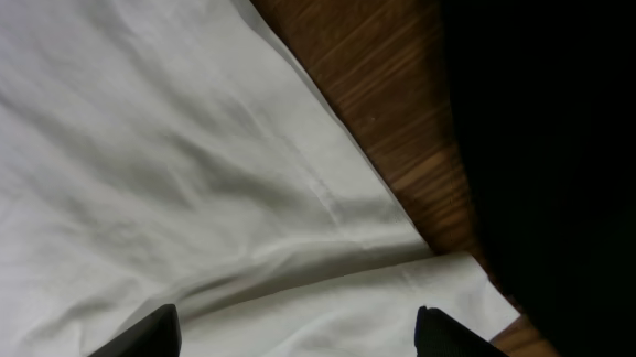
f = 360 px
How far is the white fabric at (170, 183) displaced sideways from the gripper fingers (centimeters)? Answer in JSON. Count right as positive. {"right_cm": -6.4}
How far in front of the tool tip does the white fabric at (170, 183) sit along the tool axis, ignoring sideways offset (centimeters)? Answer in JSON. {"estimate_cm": 8.2}
